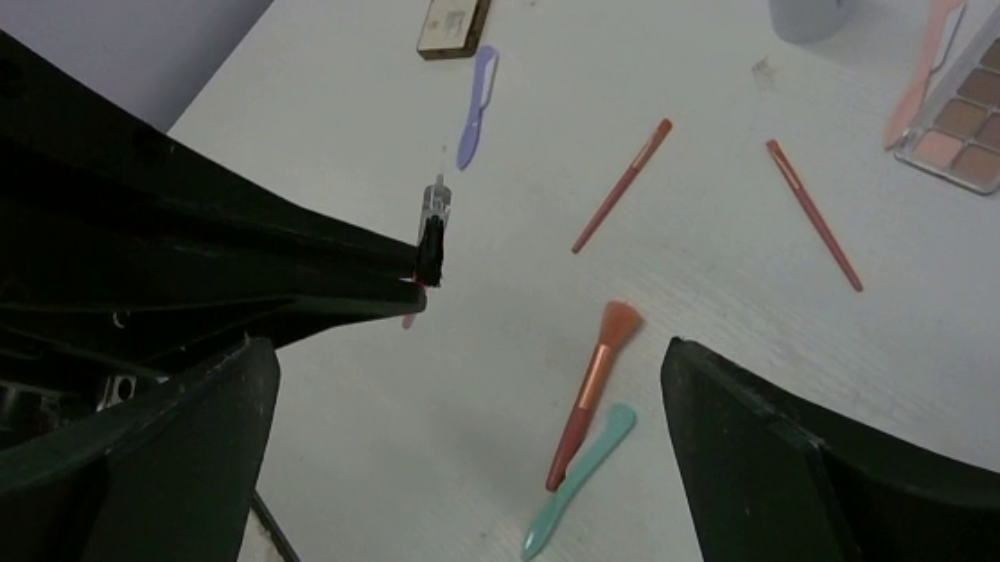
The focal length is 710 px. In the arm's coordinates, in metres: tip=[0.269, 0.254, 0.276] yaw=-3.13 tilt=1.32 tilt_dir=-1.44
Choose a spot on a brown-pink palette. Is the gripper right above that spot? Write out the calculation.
Brown-pink palette: at (981, 119)
Spot straight below the gripper: (707, 486)
Offset right in the picture ~ 0.169 m
Offset up in the picture ~ 0.176 m
Picture right, in the arm's axes = (cos(yaw), sin(yaw)) = (cos(-3.13), sin(-3.13)) = (-1.000, -0.012)
Picture up, in the arm's axes = (-sin(yaw), cos(yaw)) = (0.012, -1.000)
Move = offset right * picture right + offset up * picture up = 0.169 * (-1.000, -0.012) + 0.176 * (0.012, -1.000) = (-0.167, -0.178) m
New position = tip + move = (0.269, 0.254) + (-0.167, -0.178) = (0.102, 0.076) m
Length of the move = sqrt((-0.167)**2 + (-0.178)**2) = 0.244 m
Lined up (within 0.02 m)? 0.244 >= 0.02, so no
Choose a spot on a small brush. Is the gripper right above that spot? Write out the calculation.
Small brush: at (622, 320)
Spot straight below the gripper: (707, 486)
Offset right in the picture ~ -0.034 m
Offset up in the picture ~ 0.095 m
Picture right, in the arm's axes = (cos(yaw), sin(yaw)) = (cos(-3.13), sin(-3.13)) = (-1.000, -0.012)
Picture up, in the arm's axes = (-sin(yaw), cos(yaw)) = (0.012, -1.000)
Move = offset right * picture right + offset up * picture up = -0.034 * (-1.000, -0.012) + 0.095 * (0.012, -1.000) = (0.035, -0.095) m
New position = tip + move = (0.269, 0.254) + (0.035, -0.095) = (0.304, 0.159) m
Length of the move = sqrt(0.035**2 + (-0.095)**2) = 0.101 m
Lined up (within 0.02 m)? 0.101 >= 0.02, so no
